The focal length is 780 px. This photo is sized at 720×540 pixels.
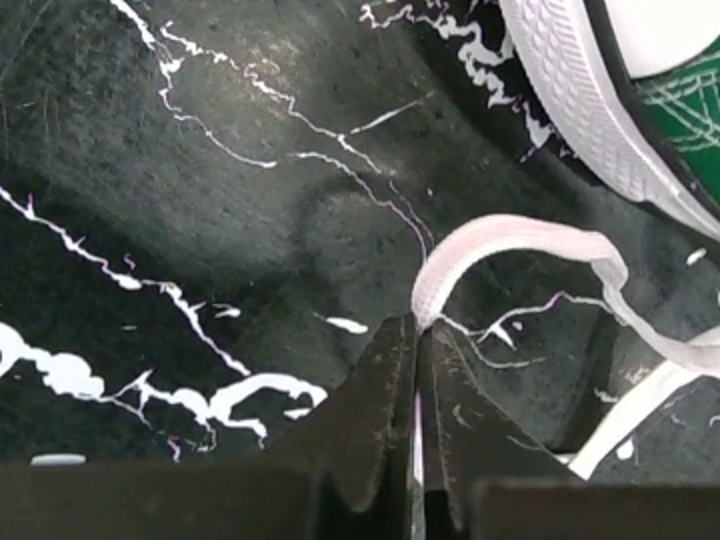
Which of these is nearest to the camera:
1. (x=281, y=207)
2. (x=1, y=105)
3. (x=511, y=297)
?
(x=1, y=105)

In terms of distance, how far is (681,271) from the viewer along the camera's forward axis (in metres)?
0.214

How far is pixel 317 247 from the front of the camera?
18.1 cm

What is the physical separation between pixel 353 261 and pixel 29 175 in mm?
70

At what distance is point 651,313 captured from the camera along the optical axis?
0.214 metres

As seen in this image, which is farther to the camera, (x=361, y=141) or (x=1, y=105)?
(x=361, y=141)

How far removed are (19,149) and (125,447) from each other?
6.7cm

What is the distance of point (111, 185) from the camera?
0.164 meters

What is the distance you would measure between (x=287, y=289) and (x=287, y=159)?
0.097ft

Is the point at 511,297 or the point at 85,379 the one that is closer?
the point at 85,379

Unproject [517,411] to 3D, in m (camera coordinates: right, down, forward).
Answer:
(0.020, 0.018, 0.097)

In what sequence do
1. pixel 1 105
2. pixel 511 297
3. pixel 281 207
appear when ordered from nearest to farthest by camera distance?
pixel 1 105 → pixel 281 207 → pixel 511 297

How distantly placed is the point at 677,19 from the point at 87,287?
0.436 feet

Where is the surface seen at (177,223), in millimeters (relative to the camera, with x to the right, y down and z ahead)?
(-39, -10, 170)

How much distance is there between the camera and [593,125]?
171 mm

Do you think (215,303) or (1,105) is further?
(215,303)

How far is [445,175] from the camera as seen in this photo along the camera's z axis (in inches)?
7.34

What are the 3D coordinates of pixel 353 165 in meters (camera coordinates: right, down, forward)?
(-0.001, -0.024, 0.179)

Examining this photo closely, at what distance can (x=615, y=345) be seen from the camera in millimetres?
213

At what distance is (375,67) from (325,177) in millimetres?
27

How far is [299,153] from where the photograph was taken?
0.574 ft

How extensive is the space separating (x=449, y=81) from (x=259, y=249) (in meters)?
0.059

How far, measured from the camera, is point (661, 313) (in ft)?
0.707
